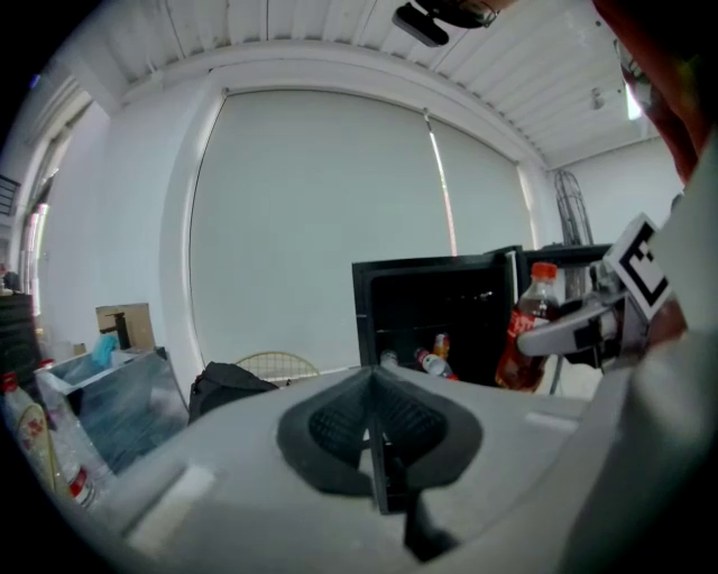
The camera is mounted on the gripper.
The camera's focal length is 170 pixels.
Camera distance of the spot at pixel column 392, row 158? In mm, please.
1023 mm.
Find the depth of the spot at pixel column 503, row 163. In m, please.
1.488 m.
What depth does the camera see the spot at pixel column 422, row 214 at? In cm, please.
108.5 cm.
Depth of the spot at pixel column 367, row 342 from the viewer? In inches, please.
13.4 in.
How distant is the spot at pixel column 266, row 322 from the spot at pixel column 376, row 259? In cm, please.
71.1 cm.
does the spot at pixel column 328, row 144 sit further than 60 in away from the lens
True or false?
False.
